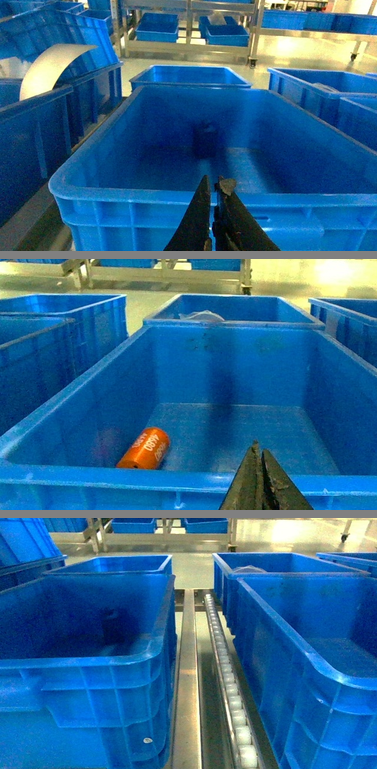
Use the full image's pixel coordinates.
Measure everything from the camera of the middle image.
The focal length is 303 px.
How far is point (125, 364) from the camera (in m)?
0.401
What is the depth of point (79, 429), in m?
0.275
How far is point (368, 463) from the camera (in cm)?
33.0
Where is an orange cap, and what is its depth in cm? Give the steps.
Pixel: (143, 449)
Opposite edges: (133, 443), (160, 464)
Apparent size = √((160 - 133)² + (464 - 443)²) = 34 px
Physical size ≈ 4.5 cm
Distance from the camera = focal length · physical size / apparent size = 303 · 4.5 / 34 = 40.1 cm
